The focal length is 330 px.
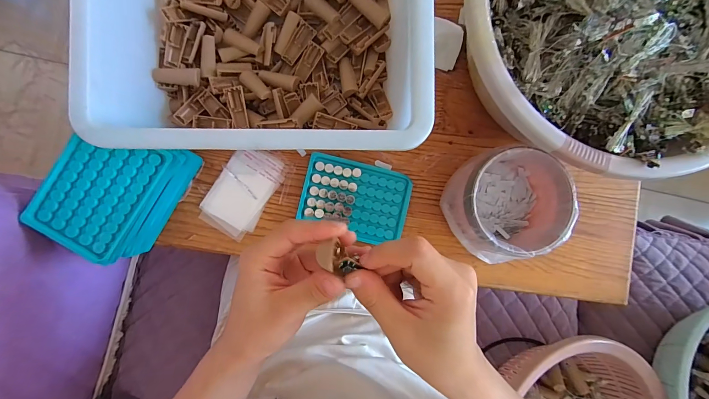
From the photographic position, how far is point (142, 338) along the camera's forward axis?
1.613 ft

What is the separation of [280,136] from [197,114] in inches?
5.72

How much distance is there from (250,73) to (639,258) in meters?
0.667

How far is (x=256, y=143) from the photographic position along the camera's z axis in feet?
0.977

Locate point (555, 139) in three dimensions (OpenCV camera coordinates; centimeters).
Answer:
(18.9, -5.6, 30.8)

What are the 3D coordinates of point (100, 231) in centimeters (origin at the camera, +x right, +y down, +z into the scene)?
(-25.8, 3.3, 33.4)

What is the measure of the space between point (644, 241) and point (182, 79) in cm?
75.1

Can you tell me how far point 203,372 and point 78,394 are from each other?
36.2 cm

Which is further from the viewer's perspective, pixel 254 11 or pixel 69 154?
pixel 254 11

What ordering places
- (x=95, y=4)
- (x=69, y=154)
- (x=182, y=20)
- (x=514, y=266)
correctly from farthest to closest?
(x=514, y=266)
(x=182, y=20)
(x=69, y=154)
(x=95, y=4)

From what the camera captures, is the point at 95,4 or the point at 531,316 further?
the point at 531,316

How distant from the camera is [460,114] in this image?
435mm

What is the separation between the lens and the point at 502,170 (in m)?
0.422

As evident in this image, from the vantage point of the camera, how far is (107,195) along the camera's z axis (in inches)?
13.15

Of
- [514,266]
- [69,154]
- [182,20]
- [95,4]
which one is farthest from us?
[514,266]

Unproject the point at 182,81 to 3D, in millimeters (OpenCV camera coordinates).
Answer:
(-195, -134, 372)

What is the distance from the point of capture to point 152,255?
0.508m

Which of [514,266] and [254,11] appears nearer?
[254,11]

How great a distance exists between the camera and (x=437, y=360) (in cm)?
19.9

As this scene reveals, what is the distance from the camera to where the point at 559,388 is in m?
0.472

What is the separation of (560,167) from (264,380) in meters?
0.399

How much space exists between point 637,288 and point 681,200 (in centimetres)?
76.1

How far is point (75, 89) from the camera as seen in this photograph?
0.285 meters
